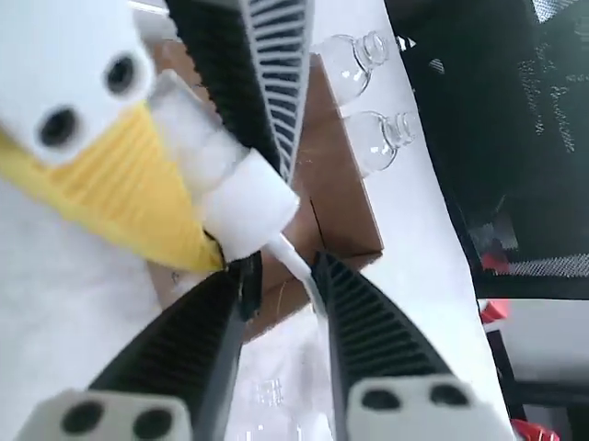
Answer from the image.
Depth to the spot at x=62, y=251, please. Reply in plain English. In this image, the depth of the spot at x=62, y=251 is roughly 20.7 cm.
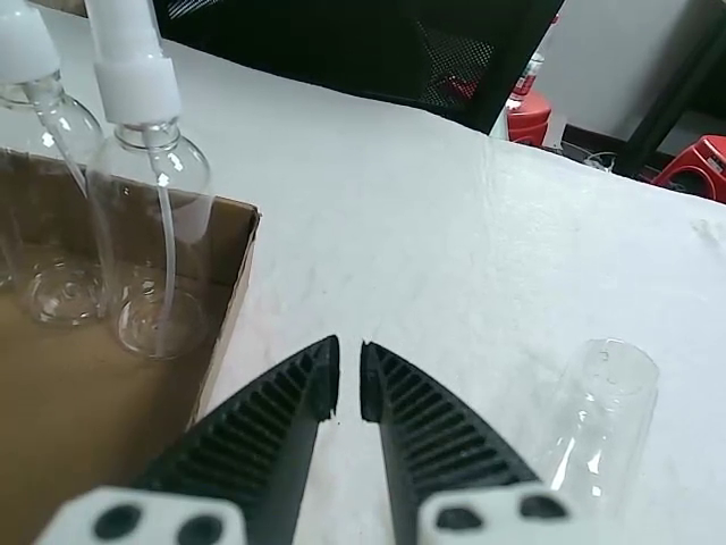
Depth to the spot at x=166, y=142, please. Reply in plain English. In this image, the depth of the spot at x=166, y=142 is roughly 15.9 cm.
